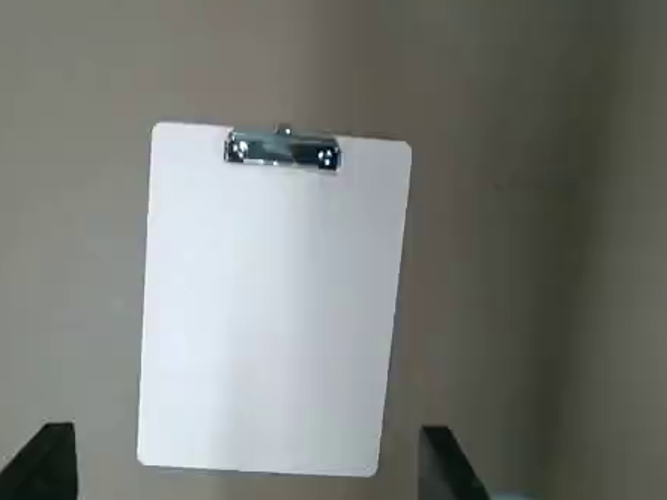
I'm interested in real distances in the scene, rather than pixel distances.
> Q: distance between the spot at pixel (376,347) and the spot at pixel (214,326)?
146mm
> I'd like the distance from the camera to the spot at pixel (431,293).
529mm
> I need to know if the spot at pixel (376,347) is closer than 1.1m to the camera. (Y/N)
Y
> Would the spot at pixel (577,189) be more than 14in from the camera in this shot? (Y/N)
Y
